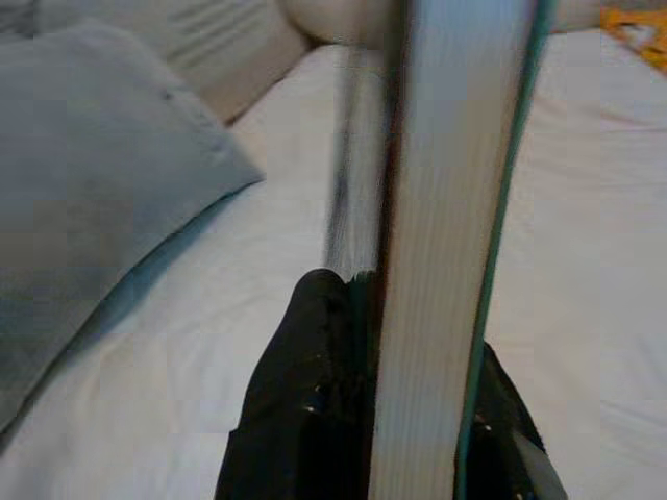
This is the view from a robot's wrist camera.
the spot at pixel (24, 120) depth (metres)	0.32
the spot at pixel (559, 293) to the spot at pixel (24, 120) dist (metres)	0.46
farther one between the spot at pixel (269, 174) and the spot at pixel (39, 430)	spot at pixel (269, 174)
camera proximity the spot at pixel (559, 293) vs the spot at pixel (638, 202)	spot at pixel (559, 293)
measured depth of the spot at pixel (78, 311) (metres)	0.34
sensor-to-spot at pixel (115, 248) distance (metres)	0.36
